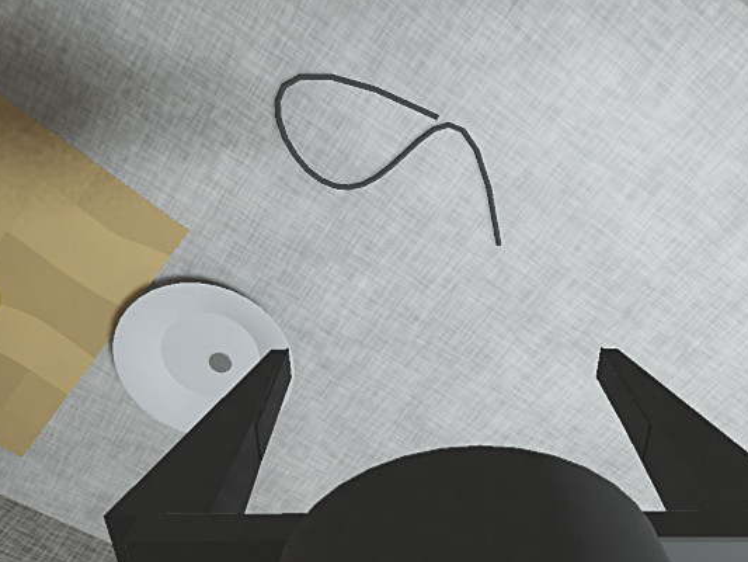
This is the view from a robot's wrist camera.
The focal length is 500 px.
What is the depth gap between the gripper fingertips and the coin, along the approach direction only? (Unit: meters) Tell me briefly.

I'd say 0.261 m.

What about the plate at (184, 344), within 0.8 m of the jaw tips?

yes

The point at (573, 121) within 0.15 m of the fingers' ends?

no

